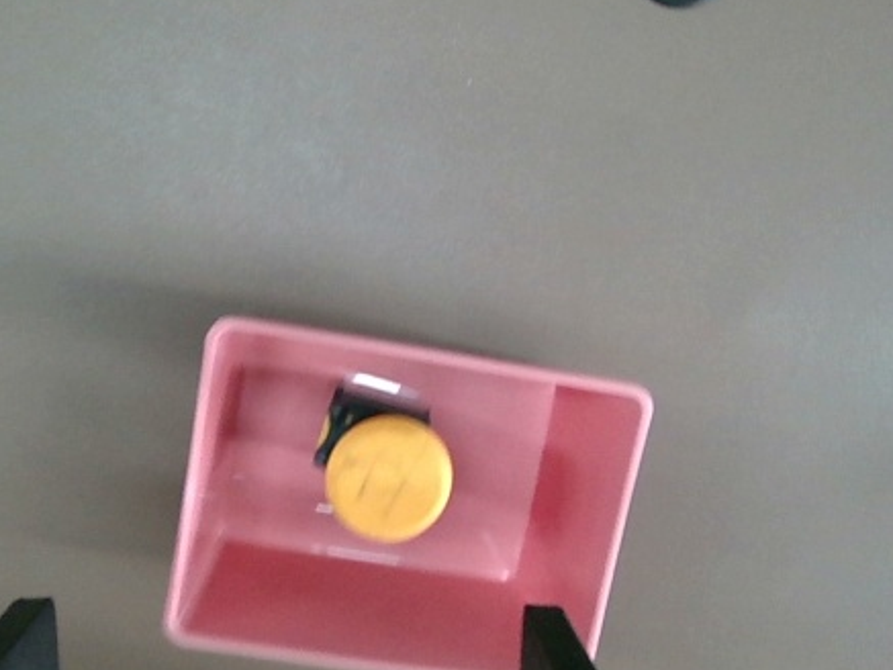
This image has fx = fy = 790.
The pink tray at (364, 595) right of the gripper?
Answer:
Yes.
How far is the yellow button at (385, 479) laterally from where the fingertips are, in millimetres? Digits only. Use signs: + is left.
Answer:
-22
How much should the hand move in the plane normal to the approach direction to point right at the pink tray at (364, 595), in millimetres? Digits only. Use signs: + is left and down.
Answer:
[-18, 56]
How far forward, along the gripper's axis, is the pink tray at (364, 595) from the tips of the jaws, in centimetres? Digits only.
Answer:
13.5
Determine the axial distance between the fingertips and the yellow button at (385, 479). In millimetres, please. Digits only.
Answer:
75
